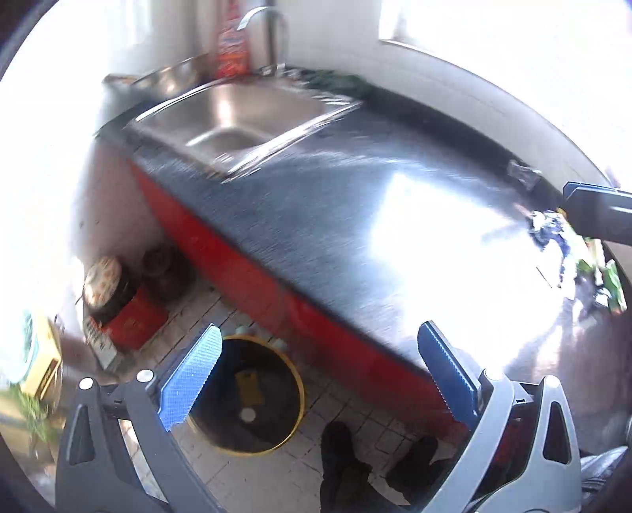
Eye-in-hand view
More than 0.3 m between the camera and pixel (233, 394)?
yes
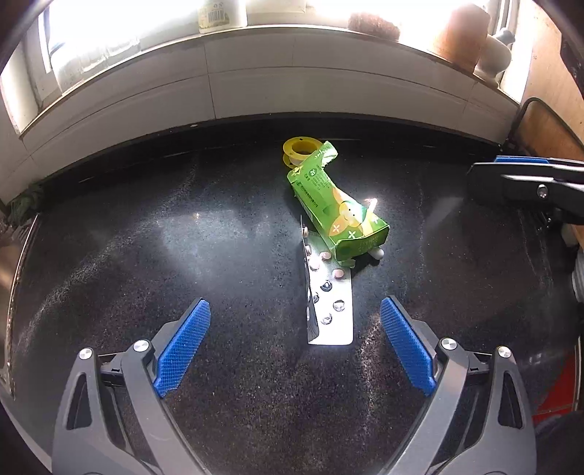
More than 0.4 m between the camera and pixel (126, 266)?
no
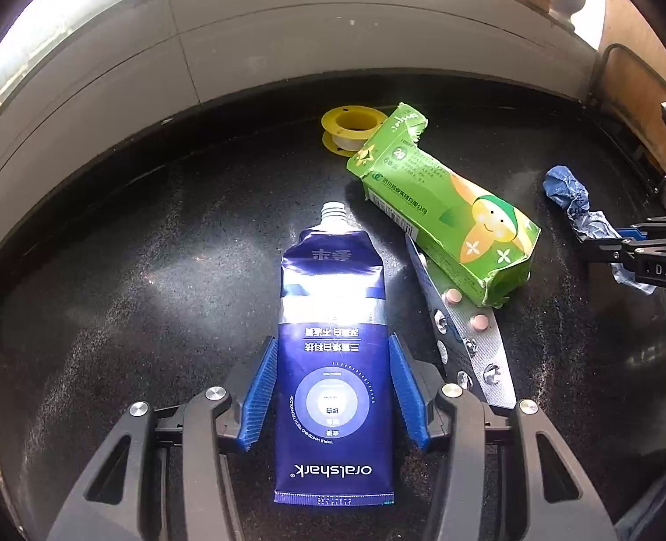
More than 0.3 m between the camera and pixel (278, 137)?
no
